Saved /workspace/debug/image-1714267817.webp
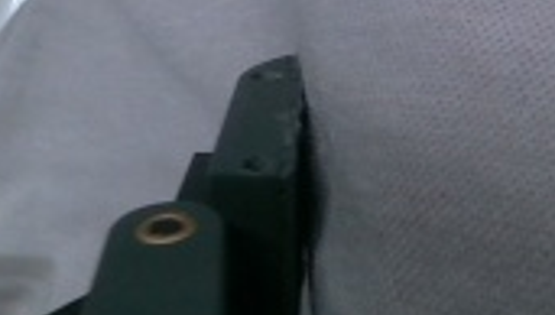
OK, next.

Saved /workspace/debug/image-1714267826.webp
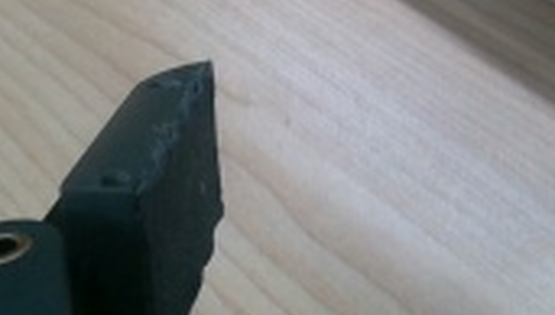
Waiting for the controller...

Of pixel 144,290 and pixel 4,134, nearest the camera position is pixel 144,290.
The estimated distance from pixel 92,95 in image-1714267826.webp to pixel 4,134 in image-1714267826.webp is 3.0 centimetres.
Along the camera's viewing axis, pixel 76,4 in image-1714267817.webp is 21.2 centimetres out.
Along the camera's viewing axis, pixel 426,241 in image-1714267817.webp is 6.8 centimetres out.
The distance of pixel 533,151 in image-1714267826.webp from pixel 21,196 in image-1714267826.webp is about 15.1 centimetres.
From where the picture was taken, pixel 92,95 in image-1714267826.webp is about 23.0 centimetres away.
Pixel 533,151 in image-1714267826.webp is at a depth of 18.8 centimetres.
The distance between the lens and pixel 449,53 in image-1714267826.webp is 20.4 centimetres.
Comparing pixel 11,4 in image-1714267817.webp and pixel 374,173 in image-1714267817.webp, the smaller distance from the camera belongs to pixel 374,173 in image-1714267817.webp.
